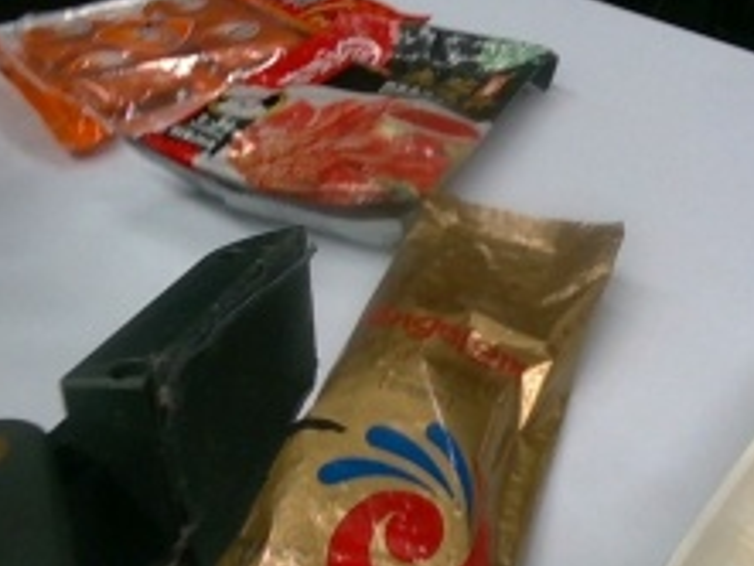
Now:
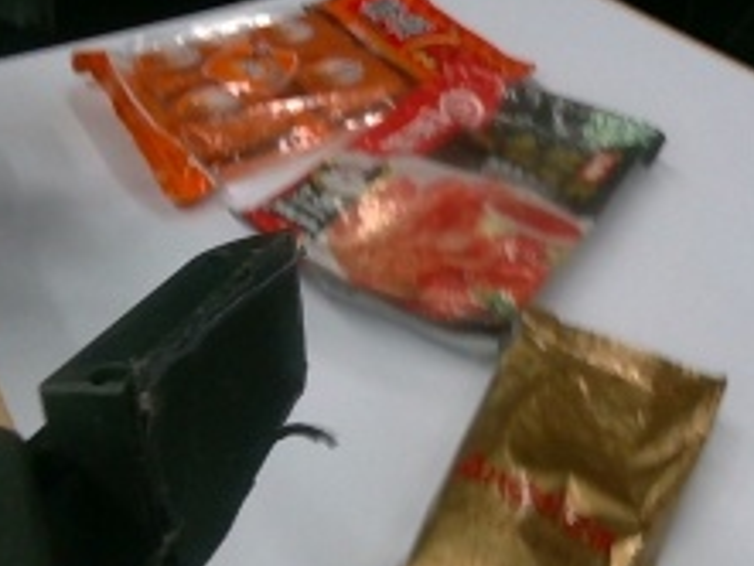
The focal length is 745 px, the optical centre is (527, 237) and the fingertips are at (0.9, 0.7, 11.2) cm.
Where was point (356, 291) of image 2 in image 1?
[256, 193]
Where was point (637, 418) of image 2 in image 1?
[541, 273]
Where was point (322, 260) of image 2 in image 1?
[219, 170]
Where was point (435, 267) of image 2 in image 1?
[334, 163]
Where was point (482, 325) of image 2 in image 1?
[384, 206]
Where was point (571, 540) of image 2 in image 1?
[480, 366]
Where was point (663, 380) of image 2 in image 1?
[564, 239]
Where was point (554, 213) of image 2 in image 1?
[452, 118]
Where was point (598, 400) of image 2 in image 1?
[502, 262]
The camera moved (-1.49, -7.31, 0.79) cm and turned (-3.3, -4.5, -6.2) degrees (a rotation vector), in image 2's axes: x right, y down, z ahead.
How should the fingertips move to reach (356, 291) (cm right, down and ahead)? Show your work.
In image 1: (256, 193)
Lens distortion: small
Corrected for the turn = (256, 193) rotated by (3.3, 4.5, 6.2) degrees = (327, 126)
Shift in y = 126 - 291 = -165 px
Pixels from centre = 126 - 237 = -111 px
Depth = (focal length * move down - pixels from centre * move ahead) / shift = (745 * (-7.31) - (-111) * 0.79) / (-165) = (-5445.95 - (-87.69)) / (-165) = -5358.26 / (-165) = 32.5 cm
Right of the camera = (x - centre x) * depth / focal length = (356 - 527) * 32.5 / 745 = -7.5 cm
Down from the camera = (y - centre y) * depth / focal length = (291 - 237) * 32.5 / 745 = 2.4 cm
Offset = (right, down, depth) - fingertips = (-7.5, 2.4, 32.5) - (0.9, 0.7, 11.2) = (-8.4, 1.7, 21.3) cm
Between the fingers? no
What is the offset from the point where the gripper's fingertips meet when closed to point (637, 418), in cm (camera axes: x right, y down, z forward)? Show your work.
In image 1: (541, 273)
Lens distortion: small
Corrected for the turn = (541, 273) rotated by (3.3, 4.5, 6.2) degrees = (598, 235)
Shift in y = 235 - 418 = -183 px
Pixels from centre = 235 - 237 = -2 px
Depth = (focal length * move down - pixels from centre * move ahead) / shift = (745 * (-7.31) - (-2) * 0.79) / (-183) = (-5445.95 - (-1.58)) / (-183) = -5444.37 / (-183) = 29.8 cm
Right of the camera = (x - centre x) * depth / focal length = (637 - 527) * 29.8 / 745 = 4.4 cm
Down from the camera = (y - centre y) * depth / focal length = (418 - 237) * 29.8 / 745 = 7.2 cm
Offset = (right, down, depth) - fingertips = (4.4, 7.2, 29.8) - (0.9, 0.7, 11.2) = (3.5, 6.5, 18.6) cm
Between the fingers? no
